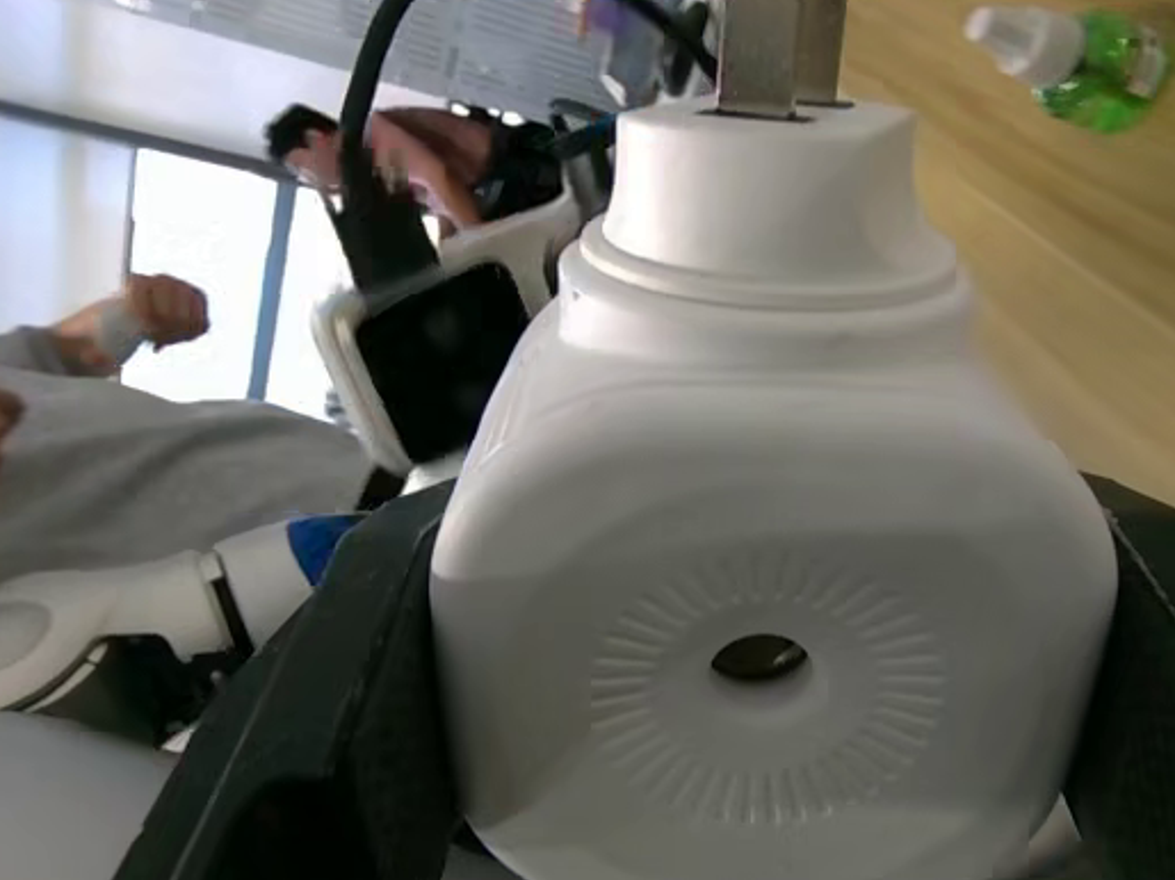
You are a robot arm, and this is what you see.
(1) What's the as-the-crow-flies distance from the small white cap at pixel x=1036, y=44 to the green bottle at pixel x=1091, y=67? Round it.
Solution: About 1 in, straight-line.
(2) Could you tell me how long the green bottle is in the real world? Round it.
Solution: I'd say 3 in.
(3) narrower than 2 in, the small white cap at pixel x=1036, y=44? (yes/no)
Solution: yes
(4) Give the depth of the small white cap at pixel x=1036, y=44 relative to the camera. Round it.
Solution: About 13 in from the camera.
